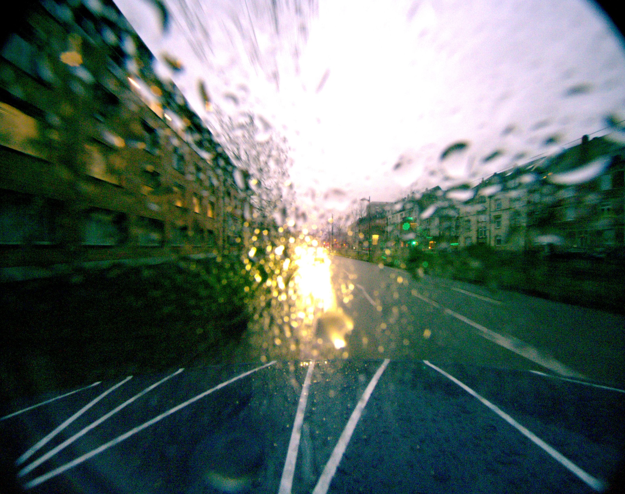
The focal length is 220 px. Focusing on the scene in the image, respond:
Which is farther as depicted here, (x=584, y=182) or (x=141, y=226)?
(x=584, y=182)

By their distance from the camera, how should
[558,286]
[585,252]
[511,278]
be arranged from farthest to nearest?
[585,252]
[511,278]
[558,286]

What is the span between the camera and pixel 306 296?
24.2 ft

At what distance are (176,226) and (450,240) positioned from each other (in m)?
75.5

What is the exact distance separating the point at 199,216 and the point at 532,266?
27.3 meters

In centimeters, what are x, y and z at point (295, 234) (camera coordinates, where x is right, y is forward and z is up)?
(-451, 5269, 369)

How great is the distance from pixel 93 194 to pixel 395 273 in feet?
52.6

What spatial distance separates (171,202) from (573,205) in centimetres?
5133

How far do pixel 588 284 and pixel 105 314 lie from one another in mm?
13029

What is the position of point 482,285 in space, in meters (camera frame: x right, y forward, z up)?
(5.95, 7.75, -1.27)

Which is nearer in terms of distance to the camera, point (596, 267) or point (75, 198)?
point (75, 198)

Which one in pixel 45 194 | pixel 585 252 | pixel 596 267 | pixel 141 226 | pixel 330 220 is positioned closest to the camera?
pixel 45 194

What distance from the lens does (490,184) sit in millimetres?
45400

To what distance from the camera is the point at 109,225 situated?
12.6 m

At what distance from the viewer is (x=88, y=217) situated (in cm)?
1112

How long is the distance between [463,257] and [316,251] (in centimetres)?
1448

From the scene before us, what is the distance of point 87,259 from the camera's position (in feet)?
35.6

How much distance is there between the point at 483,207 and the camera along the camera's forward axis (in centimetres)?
4671

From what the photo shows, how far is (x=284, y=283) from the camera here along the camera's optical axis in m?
9.58

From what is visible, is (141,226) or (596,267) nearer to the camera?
(596,267)

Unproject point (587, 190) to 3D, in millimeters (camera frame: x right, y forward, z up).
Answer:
(37475, 30004, 8057)

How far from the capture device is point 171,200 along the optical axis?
18.1 m

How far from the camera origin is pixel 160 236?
17.1 metres
